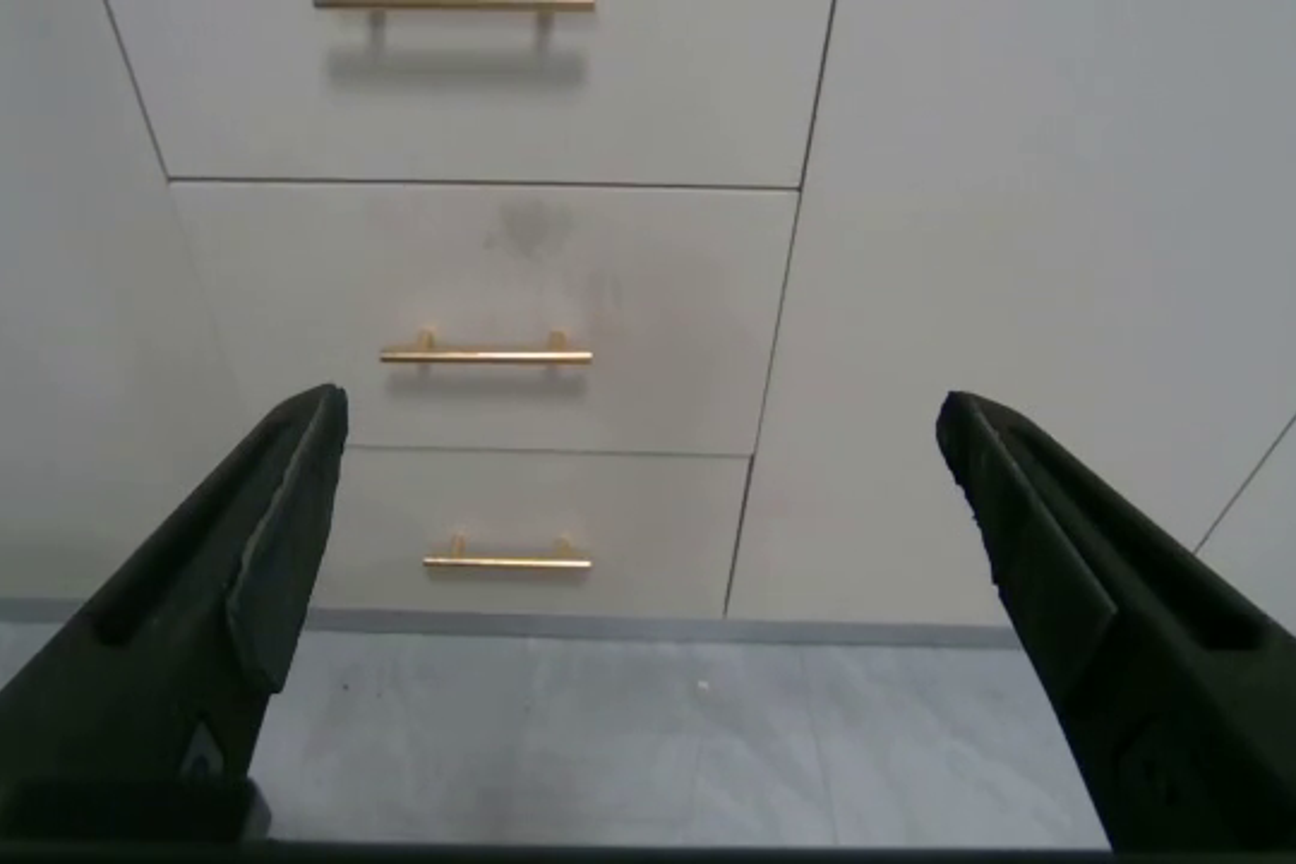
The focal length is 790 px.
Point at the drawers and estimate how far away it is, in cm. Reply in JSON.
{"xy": [488, 286], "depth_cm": 53.0}
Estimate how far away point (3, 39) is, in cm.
44.6
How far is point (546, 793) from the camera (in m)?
0.735
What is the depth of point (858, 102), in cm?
45.2
